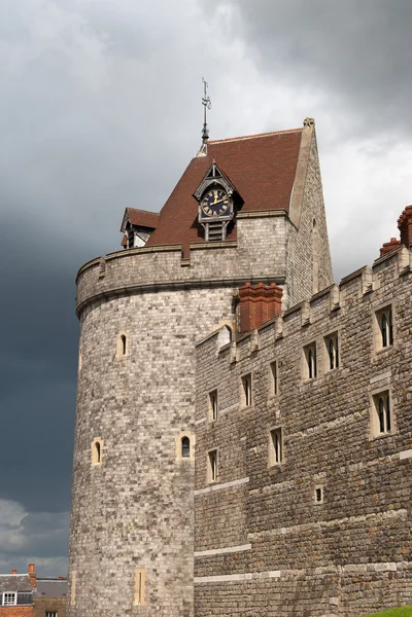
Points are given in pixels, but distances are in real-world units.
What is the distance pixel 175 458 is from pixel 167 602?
16.9 ft

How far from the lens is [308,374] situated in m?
29.8

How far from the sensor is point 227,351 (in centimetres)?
3500

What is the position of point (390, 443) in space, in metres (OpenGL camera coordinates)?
(4.76, -3.49, -25.23)

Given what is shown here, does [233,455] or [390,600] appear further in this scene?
[233,455]

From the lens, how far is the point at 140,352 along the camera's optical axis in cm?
3788

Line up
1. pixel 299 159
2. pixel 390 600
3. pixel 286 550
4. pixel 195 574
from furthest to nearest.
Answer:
pixel 299 159 → pixel 195 574 → pixel 286 550 → pixel 390 600

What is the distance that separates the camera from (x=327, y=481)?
2797 centimetres

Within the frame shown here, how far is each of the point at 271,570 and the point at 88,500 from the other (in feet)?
32.6

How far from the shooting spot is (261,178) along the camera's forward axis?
42469mm

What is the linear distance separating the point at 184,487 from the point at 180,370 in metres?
4.42

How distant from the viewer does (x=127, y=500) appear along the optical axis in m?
36.3

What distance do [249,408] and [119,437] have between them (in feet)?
21.3

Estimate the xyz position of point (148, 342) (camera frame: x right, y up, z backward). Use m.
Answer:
(-2.21, -1.33, -37.84)

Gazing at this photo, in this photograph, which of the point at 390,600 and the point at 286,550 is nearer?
the point at 390,600

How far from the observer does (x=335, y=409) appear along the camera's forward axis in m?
28.0

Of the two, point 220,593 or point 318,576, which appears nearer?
point 318,576

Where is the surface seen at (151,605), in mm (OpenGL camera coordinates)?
(-1930, -10608, -34969)

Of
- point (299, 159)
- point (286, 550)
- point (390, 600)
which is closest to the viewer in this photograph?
point (390, 600)

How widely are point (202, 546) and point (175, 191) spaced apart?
17748 millimetres

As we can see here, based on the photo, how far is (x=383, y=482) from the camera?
2531cm

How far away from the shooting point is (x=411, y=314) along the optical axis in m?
25.0

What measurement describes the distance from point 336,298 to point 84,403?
14485 mm
